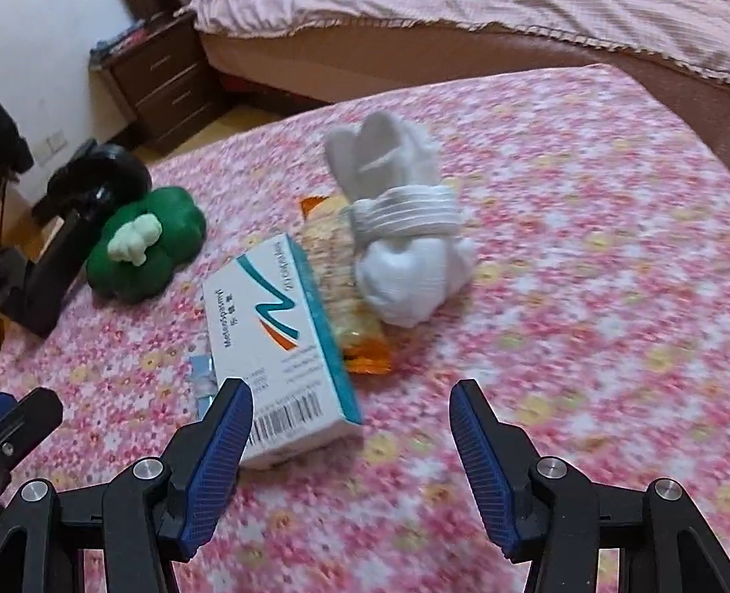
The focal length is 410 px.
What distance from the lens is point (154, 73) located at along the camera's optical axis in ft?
4.396

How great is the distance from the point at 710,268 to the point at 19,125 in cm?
214.8

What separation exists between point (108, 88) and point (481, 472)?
2008mm

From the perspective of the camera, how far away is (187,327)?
0.210 meters

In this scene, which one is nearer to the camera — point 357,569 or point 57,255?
point 357,569

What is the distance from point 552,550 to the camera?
2.19 inches

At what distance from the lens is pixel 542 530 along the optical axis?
0.064 m

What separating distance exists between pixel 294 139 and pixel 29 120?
6.079ft

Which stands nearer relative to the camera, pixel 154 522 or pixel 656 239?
pixel 154 522

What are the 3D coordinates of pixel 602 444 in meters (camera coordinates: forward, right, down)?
(0.129, 0.088, 0.055)

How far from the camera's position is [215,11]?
1.245 m

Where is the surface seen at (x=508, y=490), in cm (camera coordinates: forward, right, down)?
(7.3, 2.9, 3.9)

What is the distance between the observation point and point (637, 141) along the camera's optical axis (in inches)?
8.51

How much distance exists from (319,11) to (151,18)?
3.603 feet

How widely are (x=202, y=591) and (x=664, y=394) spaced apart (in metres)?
0.199

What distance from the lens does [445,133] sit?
26.0 centimetres

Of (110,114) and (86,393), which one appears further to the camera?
(110,114)

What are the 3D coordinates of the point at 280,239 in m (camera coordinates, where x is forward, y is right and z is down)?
(0.174, -0.036, -0.024)

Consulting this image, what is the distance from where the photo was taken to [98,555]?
14.0 cm

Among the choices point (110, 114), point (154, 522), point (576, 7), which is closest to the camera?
point (154, 522)

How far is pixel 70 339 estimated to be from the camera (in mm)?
229

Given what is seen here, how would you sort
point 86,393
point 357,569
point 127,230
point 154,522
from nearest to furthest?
point 154,522, point 357,569, point 86,393, point 127,230

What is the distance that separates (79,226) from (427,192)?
0.245m
